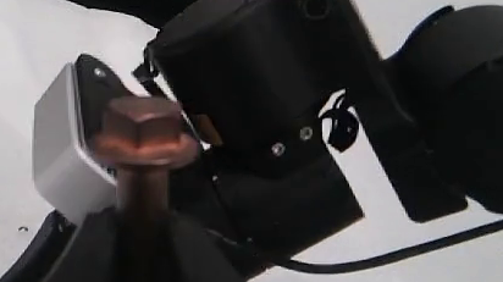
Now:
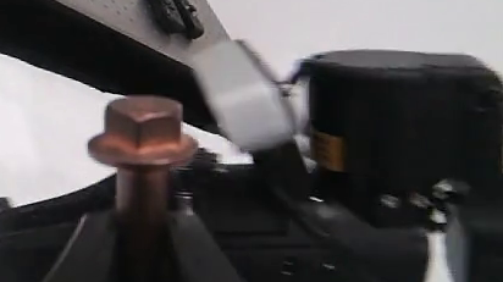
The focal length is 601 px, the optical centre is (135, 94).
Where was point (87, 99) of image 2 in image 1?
[72, 15]
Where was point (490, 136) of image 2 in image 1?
moved
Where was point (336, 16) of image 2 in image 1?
out of view
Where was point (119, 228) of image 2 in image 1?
on the gripper
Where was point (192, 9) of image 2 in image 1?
out of view
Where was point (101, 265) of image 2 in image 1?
on the gripper
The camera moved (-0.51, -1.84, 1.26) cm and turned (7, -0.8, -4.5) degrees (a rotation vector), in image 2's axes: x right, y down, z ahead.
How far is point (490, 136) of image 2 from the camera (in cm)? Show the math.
In image 1: it moved, so can't triangulate
Estimated depth ≈ 22.8 cm
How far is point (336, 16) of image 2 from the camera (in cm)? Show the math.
In image 1: out of view, so can't triangulate
Estimated depth ≈ 97.6 cm
